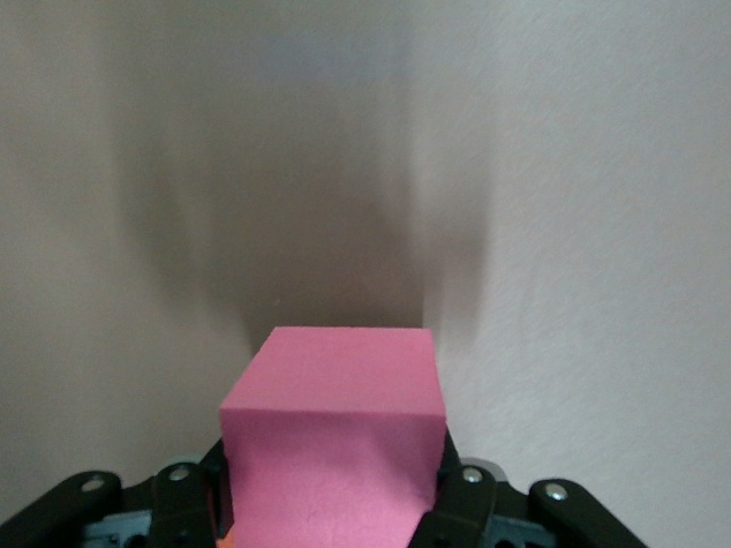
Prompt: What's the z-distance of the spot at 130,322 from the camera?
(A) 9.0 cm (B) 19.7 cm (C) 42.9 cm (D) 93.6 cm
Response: (B)

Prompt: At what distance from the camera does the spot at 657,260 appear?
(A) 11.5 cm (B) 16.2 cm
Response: (B)

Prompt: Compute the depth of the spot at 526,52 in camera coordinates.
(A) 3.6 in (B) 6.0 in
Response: (B)

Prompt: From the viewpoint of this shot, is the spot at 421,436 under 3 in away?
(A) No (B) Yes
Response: (A)

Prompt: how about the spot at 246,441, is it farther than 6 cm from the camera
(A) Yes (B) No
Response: (A)

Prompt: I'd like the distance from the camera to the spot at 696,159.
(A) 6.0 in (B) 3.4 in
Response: (A)

